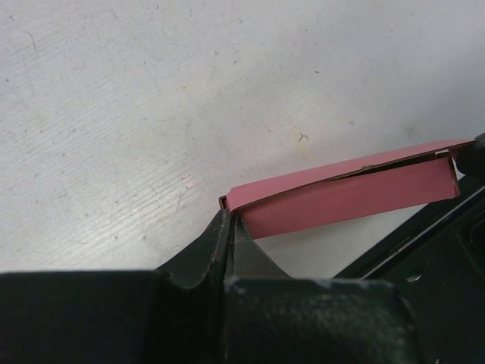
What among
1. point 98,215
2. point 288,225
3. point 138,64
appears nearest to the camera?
point 288,225

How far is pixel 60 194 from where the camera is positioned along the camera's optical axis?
216mm

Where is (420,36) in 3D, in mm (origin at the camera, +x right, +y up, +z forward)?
(163, 135, 268)

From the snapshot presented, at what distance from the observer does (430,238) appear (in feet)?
0.797

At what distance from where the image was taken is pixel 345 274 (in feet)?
0.758

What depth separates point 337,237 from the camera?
9.22 inches

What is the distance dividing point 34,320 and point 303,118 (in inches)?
9.34

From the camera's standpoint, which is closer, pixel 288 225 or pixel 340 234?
pixel 288 225

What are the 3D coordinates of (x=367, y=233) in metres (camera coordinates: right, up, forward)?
(0.102, -0.038, 0.237)

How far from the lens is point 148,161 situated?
22.7cm

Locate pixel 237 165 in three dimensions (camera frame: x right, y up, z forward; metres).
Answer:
(-0.003, 0.015, 0.233)

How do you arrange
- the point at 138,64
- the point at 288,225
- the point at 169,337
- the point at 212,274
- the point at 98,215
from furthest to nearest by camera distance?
the point at 138,64 → the point at 98,215 → the point at 288,225 → the point at 212,274 → the point at 169,337

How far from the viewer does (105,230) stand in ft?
0.709

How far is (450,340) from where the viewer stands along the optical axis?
230 millimetres

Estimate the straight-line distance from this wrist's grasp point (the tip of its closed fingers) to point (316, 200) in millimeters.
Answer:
44

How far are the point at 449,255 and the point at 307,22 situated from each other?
230mm

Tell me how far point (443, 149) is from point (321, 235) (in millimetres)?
115

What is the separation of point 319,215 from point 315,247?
8.7cm

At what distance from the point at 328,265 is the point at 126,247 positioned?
0.501ft

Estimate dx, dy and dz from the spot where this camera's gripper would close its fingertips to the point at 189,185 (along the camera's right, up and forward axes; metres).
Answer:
(-0.034, 0.017, 0.078)

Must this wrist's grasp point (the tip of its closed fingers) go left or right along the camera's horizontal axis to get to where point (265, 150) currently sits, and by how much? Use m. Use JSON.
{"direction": "right", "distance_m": 0.025}

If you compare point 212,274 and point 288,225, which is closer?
point 212,274

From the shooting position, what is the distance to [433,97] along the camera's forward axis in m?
0.260

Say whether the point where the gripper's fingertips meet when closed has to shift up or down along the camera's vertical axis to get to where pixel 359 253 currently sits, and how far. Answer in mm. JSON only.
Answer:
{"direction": "down", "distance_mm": 37}

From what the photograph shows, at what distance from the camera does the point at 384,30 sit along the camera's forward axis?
265 millimetres

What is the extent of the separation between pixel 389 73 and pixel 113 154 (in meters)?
0.241

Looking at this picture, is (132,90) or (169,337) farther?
(132,90)
